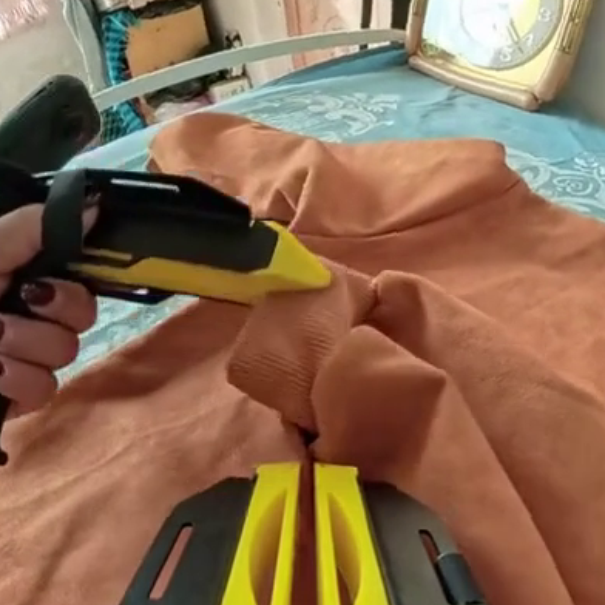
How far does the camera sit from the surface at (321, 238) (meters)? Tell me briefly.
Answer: 0.402 metres from the camera.
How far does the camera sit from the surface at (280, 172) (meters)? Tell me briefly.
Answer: 0.507 metres from the camera.
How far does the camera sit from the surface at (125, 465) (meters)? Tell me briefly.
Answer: 0.277 metres from the camera.
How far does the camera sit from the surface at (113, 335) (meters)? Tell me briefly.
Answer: 0.397 metres from the camera.
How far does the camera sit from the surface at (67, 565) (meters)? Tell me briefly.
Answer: 0.219 metres from the camera.
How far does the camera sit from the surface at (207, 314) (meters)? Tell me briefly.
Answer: 0.366 metres from the camera.
